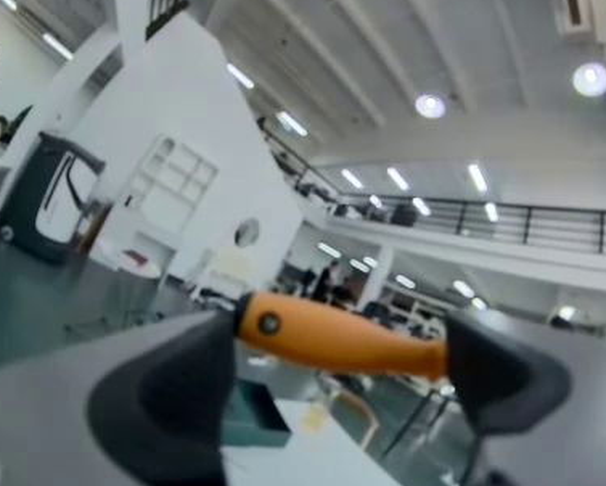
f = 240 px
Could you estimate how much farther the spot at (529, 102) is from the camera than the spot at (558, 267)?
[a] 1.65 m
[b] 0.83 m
b
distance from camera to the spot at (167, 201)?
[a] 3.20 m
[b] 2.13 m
a
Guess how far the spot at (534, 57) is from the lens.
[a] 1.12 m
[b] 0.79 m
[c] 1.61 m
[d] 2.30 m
d
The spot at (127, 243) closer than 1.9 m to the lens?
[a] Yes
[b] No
b
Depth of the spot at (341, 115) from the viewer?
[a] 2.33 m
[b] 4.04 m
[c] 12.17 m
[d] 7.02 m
d
